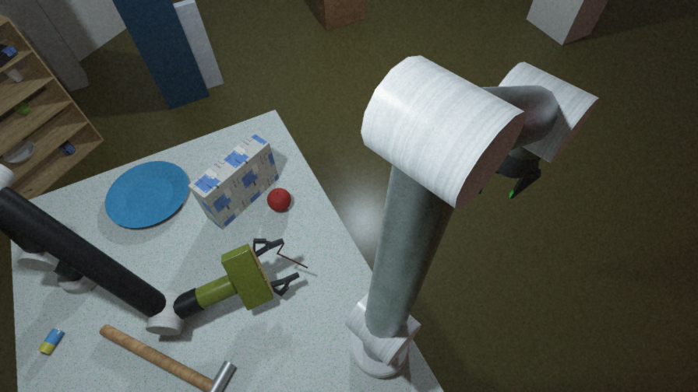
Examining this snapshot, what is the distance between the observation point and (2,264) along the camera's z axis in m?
2.033

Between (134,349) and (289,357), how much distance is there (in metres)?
0.335

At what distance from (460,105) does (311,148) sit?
2.153 meters

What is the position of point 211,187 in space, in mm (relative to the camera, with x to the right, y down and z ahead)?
(-325, -21, 947)

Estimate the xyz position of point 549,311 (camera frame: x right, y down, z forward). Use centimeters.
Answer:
(92.2, 53.2, 184.1)

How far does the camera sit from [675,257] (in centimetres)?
197.9

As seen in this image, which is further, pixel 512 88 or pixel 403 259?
pixel 403 259

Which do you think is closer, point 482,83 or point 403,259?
point 403,259

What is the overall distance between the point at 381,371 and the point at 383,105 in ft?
2.151

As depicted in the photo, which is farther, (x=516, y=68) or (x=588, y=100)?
(x=516, y=68)

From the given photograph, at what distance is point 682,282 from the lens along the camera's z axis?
74.98 inches

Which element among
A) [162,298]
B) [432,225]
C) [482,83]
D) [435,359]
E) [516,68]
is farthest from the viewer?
[482,83]

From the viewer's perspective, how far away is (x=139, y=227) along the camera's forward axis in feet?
3.416

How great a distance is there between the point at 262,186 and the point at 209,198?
18.5 cm

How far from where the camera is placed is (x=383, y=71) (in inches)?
110.55

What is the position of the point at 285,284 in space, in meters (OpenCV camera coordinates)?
(-0.144, 0.200, 0.908)

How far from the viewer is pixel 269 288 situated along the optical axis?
2.939ft

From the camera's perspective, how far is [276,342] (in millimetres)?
891

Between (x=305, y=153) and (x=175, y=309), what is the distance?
5.407 feet

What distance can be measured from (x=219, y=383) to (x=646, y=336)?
186.0 cm

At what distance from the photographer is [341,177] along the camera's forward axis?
2297 mm

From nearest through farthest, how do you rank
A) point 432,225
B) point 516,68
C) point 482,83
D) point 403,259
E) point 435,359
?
point 432,225, point 403,259, point 516,68, point 435,359, point 482,83

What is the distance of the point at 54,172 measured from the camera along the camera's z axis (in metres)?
2.353
